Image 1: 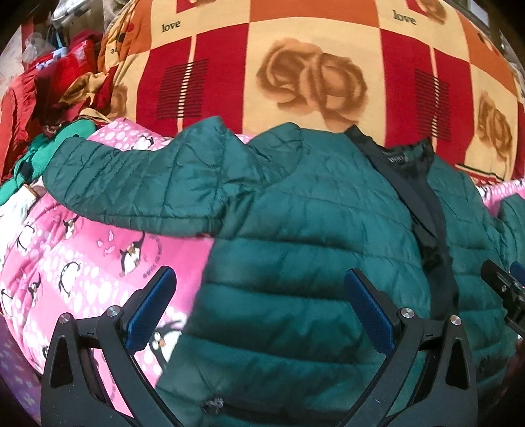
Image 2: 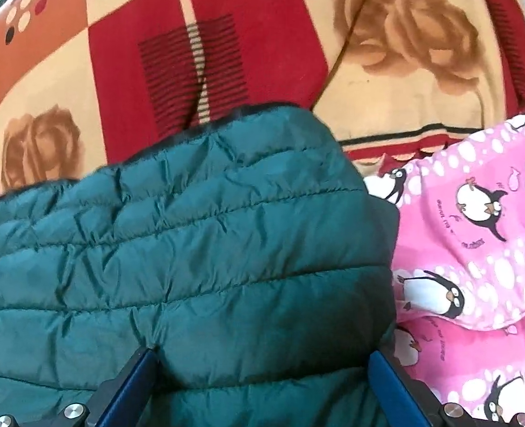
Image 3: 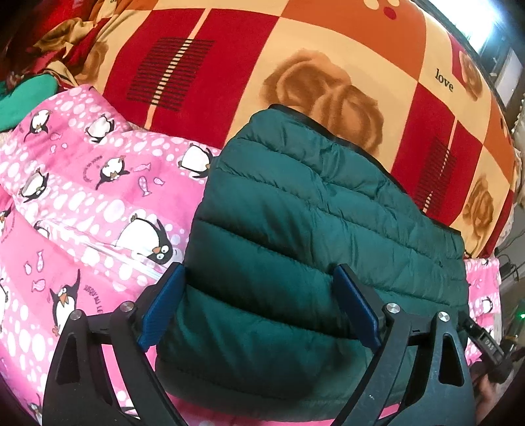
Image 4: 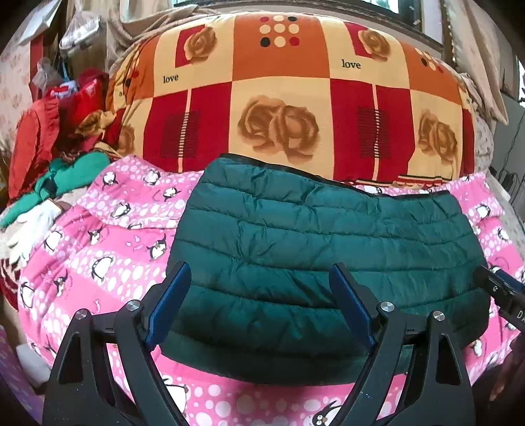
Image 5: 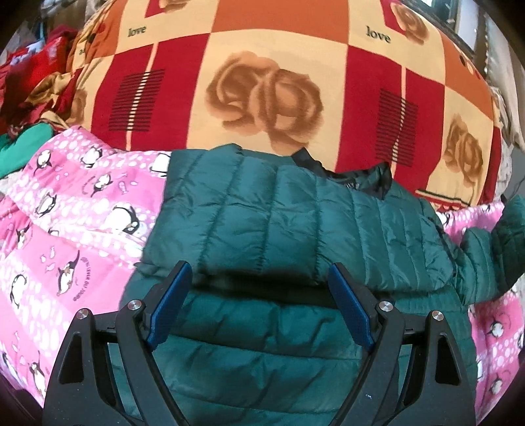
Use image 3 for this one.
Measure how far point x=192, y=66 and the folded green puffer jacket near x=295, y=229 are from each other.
298 millimeters

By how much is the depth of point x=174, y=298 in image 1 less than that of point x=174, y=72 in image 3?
80 millimeters

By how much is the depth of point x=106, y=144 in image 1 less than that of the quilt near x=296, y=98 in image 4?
144 millimeters

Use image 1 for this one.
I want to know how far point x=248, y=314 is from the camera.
132 millimeters

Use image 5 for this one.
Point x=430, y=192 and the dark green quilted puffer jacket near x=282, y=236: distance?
386 millimeters

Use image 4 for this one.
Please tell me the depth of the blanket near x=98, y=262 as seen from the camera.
260 millimeters

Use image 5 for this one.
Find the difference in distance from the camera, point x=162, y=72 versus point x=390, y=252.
96 millimeters

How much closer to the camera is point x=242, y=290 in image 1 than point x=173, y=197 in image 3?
51 millimeters

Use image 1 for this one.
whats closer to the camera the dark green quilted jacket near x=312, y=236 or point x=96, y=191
The dark green quilted jacket near x=312, y=236

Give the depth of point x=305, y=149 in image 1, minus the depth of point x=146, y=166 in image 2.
68 millimeters

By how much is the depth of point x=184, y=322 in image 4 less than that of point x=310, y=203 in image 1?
43 millimeters

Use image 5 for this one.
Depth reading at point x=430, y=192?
324 millimeters

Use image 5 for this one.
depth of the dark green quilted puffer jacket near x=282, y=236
176 millimeters

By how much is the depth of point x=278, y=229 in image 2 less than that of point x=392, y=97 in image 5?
138 millimeters

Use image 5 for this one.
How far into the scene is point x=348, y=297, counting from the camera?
83 millimeters

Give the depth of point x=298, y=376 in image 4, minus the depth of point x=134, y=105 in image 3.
-126 millimeters

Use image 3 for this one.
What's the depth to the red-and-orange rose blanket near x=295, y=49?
225 millimeters

